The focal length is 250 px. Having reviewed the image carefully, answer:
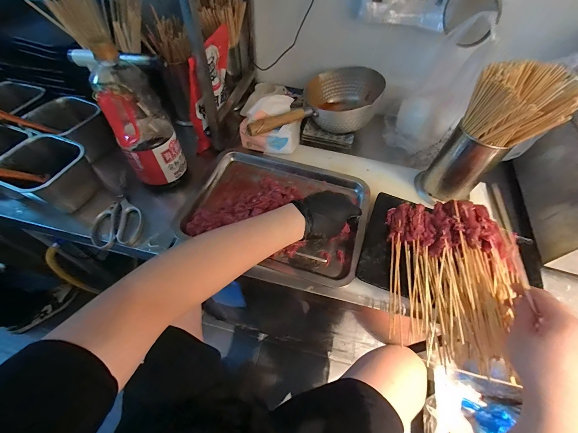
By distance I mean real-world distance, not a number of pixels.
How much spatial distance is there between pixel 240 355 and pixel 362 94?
1.08 meters

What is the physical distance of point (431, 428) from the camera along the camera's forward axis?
2.656ft

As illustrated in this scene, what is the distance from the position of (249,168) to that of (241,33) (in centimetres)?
35.9

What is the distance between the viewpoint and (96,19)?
542 millimetres

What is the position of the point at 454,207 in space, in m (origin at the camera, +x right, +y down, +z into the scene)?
(0.287, -0.016, 0.435)

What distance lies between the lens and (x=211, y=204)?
0.51m

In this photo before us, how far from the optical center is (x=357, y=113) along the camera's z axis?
1.938 feet

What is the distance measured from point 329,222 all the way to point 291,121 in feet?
1.04

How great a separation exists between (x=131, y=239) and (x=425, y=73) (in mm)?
722

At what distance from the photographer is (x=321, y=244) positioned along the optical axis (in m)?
0.48

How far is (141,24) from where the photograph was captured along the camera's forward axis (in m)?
0.52

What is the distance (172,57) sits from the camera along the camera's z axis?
0.56 m

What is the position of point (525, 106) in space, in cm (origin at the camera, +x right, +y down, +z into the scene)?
(32.6, -15.1, 34.4)

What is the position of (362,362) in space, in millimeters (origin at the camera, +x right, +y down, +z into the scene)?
(177, 353, 605)

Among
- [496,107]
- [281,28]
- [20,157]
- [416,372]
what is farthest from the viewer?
[281,28]

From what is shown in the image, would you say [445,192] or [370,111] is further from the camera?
[370,111]

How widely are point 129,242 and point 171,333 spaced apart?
0.749 ft

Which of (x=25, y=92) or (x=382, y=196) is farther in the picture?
(x=25, y=92)

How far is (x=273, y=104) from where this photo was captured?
574 mm

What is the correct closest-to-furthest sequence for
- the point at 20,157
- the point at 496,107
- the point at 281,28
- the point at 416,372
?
1. the point at 496,107
2. the point at 20,157
3. the point at 416,372
4. the point at 281,28

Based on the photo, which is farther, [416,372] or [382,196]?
[416,372]

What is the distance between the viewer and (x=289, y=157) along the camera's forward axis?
2.004 feet

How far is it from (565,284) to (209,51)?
0.83 metres
